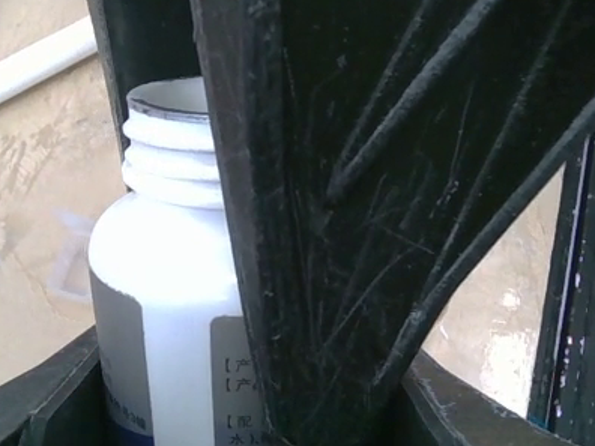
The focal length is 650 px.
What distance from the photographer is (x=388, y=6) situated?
77mm

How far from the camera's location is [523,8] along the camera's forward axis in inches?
3.20

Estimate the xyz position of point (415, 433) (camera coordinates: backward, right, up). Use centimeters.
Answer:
(-9.6, 1.7, -3.1)

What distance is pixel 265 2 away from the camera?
7.0cm

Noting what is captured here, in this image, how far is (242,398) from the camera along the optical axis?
0.09m

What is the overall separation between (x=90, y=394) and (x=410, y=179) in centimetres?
6.2

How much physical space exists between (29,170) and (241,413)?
0.41m

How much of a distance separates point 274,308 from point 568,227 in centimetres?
41.7

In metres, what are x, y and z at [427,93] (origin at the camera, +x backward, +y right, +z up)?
(-0.082, 0.016, 0.016)

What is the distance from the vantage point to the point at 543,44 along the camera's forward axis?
83 mm

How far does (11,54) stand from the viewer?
496mm

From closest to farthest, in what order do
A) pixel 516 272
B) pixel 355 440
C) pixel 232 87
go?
pixel 232 87
pixel 355 440
pixel 516 272

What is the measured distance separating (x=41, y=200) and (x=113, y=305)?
0.38m

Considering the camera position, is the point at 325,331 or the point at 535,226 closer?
the point at 325,331

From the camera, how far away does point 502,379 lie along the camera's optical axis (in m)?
0.41

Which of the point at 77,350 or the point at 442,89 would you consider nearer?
the point at 442,89

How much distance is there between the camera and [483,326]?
420 mm

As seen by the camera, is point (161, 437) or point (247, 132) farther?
point (161, 437)

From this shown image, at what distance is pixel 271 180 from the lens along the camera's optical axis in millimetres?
79

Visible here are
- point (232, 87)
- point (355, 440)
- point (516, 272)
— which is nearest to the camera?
point (232, 87)

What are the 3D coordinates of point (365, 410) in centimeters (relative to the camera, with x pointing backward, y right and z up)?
(-9.5, 1.0, -2.7)

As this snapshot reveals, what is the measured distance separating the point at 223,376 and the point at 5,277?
374mm
